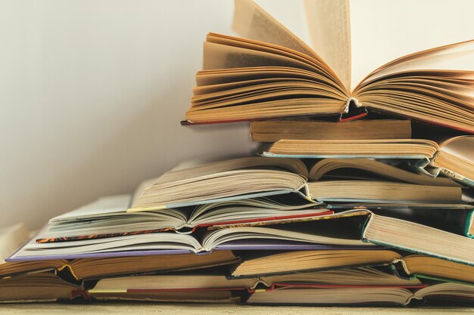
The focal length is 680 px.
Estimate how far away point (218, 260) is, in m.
0.775
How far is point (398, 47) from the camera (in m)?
1.006
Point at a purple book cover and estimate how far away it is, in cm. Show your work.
Location: (172, 251)
Edge pixels: (8, 257), (384, 248)
Size in pixels = √((384 − 8)² + (257 − 248)²) = 376 px
Physical size ≈ 41.0 cm
Distance = focal length × physical size / size in pixels = 680 × 41.0 / 376 = 74.1 cm
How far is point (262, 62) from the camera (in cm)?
79.8
